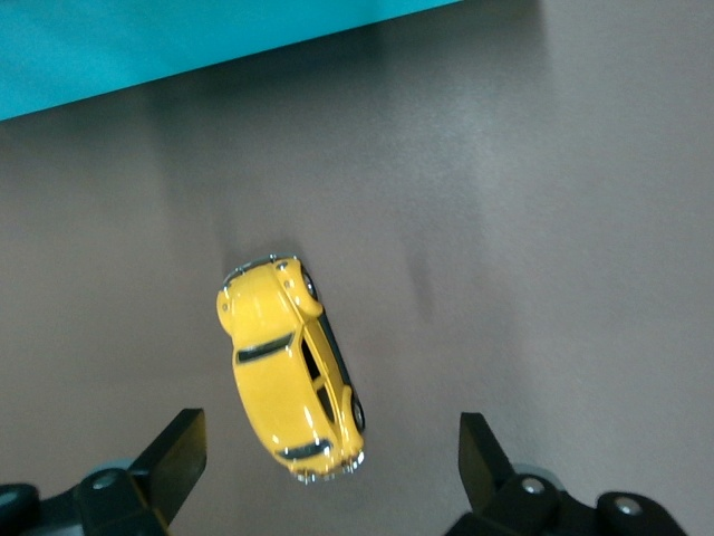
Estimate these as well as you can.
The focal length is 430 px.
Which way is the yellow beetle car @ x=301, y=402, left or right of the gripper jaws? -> Left
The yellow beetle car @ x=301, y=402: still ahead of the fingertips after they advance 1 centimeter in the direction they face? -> Yes
